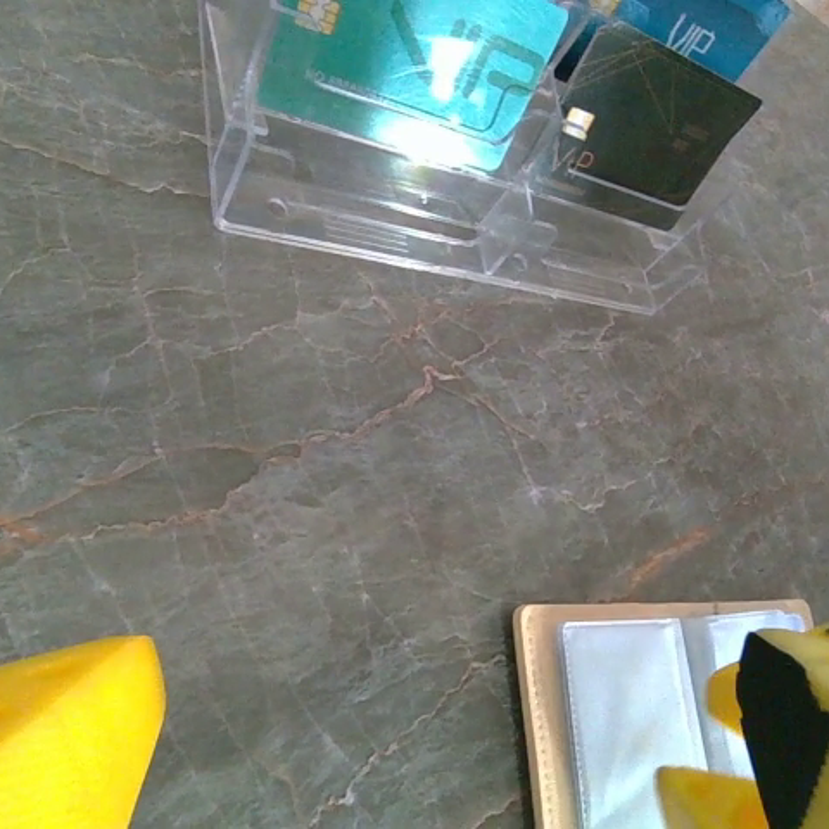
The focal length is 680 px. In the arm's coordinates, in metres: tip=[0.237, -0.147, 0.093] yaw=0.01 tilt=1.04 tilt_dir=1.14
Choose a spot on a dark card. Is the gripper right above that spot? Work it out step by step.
Dark card: pixel (662, 121)
Spot straight below the gripper: (238, 696)
Offset right in the picture ≈ 0.112 m
Offset up in the picture ≈ 0.194 m
Picture right, in the arm's axes = (cos(yaw), sin(yaw)) = (cos(0.01), sin(0.01)) = (1.000, 0.010)
Picture up, in the arm's axes = (-sin(yaw), cos(yaw)) = (-0.010, 1.000)
Move = offset right × picture right + offset up × picture up = 0.112 × (1.000, 0.010) + 0.194 × (-0.010, 1.000) = (0.110, 0.195) m
Target = tip + move = (0.237, -0.147) + (0.110, 0.195) = (0.347, 0.048) m
Length of the move = √(0.110² + 0.195²) = 0.224 m
Lined up (within 0.02 m)? 0.224 ≥ 0.02, so no
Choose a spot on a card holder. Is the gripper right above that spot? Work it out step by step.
Card holder: pixel (636, 700)
Spot straight below the gripper: (238, 696)
Offset right in the picture ≈ 0.124 m
Offset up in the picture ≈ 0.002 m
Picture right, in the arm's axes = (cos(yaw), sin(yaw)) = (cos(0.01), sin(0.01)) = (1.000, 0.010)
Picture up, in the arm's axes = (-sin(yaw), cos(yaw)) = (-0.010, 1.000)
Move = offset right × picture right + offset up × picture up = 0.124 × (1.000, 0.010) + 0.002 × (-0.010, 1.000) = (0.124, 0.003) m
Target = tip + move = (0.237, -0.147) + (0.124, 0.003) = (0.361, -0.144) m
Length of the move = √(0.124² + 0.003²) = 0.124 m
Lined up (within 0.02 m)? 0.124 ≥ 0.02, so no
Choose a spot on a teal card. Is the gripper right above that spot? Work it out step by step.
Teal card: pixel (411, 69)
Spot straight below the gripper: (238, 696)
Offset right in the picture ≈ 0.015 m
Offset up in the picture ≈ 0.169 m
Picture right, in the arm's axes = (cos(yaw), sin(yaw)) = (cos(0.01), sin(0.01)) = (1.000, 0.010)
Picture up, in the arm's axes = (-sin(yaw), cos(yaw)) = (-0.010, 1.000)
Move = offset right × picture right + offset up × picture up = 0.015 × (1.000, 0.010) + 0.169 × (-0.010, 1.000) = (0.013, 0.169) m
Target = tip + move = (0.237, -0.147) + (0.013, 0.169) = (0.250, 0.022) m
Length of the move = √(0.013² + 0.169²) = 0.169 m
Lined up (within 0.02 m)? 0.169 ≥ 0.02, so no
